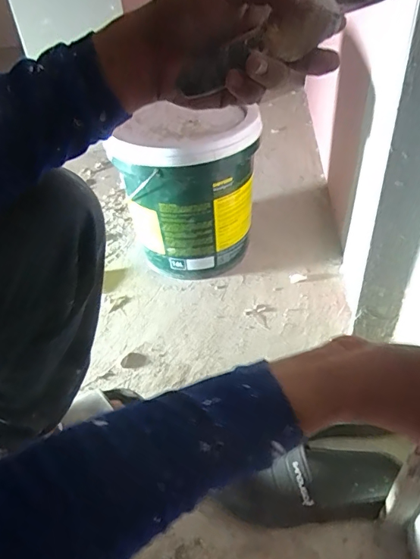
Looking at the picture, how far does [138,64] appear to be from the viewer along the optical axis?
30.9cm

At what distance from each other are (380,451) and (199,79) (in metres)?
0.589

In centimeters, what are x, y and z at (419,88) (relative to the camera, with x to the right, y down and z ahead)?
(24.2, -22.1, 50.4)

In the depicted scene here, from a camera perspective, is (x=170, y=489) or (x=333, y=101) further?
(x=333, y=101)

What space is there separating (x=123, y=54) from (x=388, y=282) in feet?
1.808

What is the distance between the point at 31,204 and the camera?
15.26 inches

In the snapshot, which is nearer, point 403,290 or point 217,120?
point 403,290

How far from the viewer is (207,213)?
0.862 meters

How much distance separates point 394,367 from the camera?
264 millimetres

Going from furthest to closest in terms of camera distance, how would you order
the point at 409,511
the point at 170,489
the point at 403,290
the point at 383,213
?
the point at 403,290 > the point at 383,213 > the point at 409,511 > the point at 170,489

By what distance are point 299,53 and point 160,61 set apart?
3.80 inches

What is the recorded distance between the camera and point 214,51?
29.5 cm

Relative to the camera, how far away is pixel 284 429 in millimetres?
257

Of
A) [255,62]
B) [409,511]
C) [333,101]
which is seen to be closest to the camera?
[255,62]

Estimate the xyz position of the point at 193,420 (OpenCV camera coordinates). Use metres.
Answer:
(-0.010, 0.087, 0.268)

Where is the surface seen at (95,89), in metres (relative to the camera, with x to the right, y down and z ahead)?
(-0.083, -0.137, 0.313)

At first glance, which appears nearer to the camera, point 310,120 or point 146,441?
point 146,441

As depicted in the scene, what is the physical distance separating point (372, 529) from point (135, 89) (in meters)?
0.609

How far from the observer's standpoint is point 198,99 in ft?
1.051

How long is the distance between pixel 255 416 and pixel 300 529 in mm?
428

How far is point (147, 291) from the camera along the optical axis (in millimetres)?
971

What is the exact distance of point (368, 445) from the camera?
26.26 inches

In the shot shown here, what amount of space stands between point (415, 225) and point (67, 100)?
505 millimetres
